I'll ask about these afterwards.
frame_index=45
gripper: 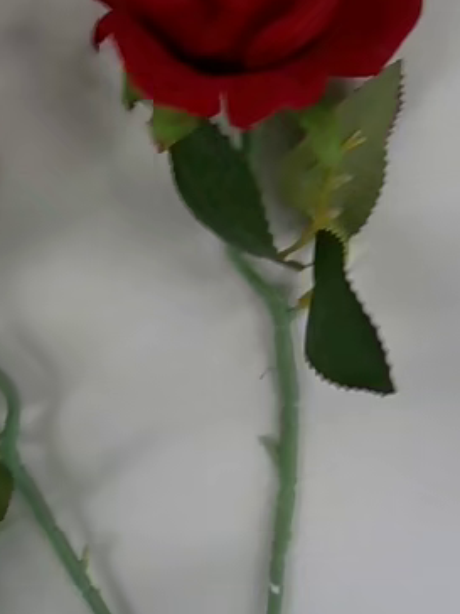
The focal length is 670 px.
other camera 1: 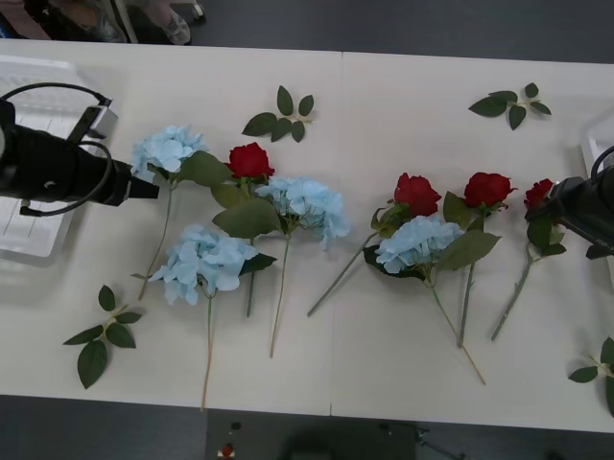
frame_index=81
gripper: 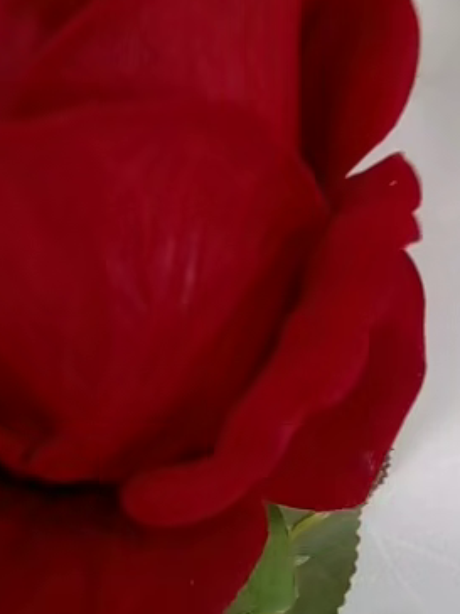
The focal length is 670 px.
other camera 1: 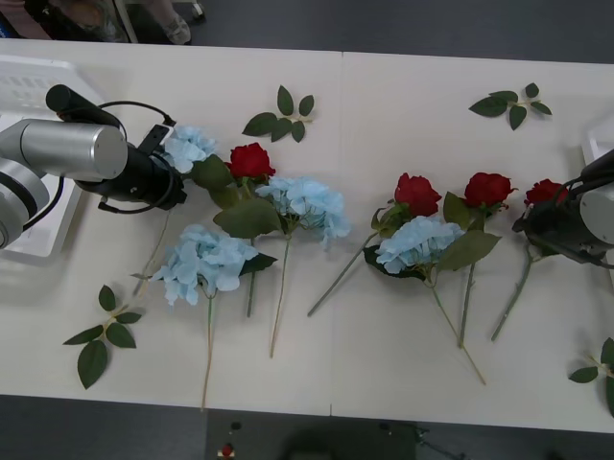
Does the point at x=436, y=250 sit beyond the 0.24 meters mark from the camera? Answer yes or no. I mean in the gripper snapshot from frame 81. no
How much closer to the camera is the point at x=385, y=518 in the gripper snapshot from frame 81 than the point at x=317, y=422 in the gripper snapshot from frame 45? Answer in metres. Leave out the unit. 0.106
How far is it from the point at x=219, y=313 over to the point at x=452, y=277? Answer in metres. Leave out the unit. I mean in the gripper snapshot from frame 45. 0.074
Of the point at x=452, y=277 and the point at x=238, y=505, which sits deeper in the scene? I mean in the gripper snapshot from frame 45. point at x=238, y=505
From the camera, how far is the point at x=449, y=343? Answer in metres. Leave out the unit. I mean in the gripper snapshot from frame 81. 0.122
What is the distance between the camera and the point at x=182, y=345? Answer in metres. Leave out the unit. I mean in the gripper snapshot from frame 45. 0.221
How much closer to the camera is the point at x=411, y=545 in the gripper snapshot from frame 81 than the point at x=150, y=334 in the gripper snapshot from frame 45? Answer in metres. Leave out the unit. 0.090
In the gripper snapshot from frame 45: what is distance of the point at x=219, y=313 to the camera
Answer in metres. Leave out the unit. 0.217
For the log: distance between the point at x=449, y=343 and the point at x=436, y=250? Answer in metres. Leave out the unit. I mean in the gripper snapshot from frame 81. 0.017
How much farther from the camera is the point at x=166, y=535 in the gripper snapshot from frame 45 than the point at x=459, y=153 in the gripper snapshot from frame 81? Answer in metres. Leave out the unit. 0.137
